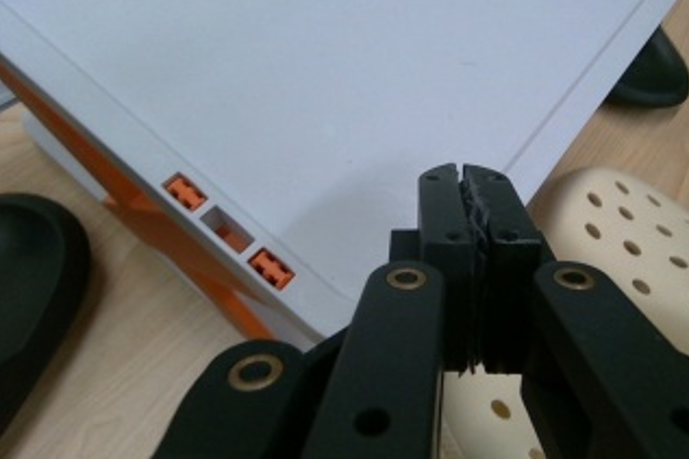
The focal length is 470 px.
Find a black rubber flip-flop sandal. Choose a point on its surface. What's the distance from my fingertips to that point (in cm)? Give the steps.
Where the fingertips would meet: at (455, 206), depth ≈ 11.2 cm
Black rubber flip-flop sandal: at (20, 246), depth ≈ 23.4 cm
Forward = object depth - fingertip depth = 23.4 - 11.2 = 12.2 cm
Right of the fingertips ≈ -20.6 cm
Down from the fingertips ≈ 2.2 cm
Distance = √(forward² + right² + down²) = √(12.2² + (-20.6)² + 2.2²) = 24.0 cm
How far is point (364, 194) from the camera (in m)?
0.116
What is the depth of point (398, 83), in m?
0.132
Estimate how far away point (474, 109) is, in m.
0.133
